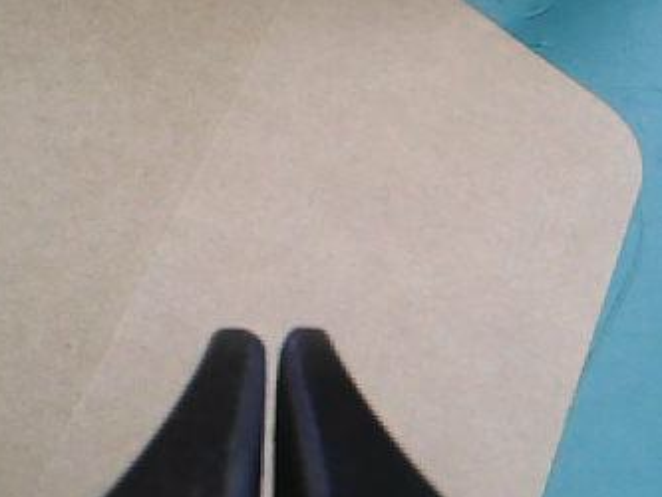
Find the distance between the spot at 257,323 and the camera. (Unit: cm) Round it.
22 cm
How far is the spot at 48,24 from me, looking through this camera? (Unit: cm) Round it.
24 cm
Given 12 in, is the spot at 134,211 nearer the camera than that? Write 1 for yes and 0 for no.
1
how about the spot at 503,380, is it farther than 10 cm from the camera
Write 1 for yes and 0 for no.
1
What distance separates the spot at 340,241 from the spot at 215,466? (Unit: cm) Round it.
15 cm
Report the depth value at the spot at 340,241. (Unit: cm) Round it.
23 cm
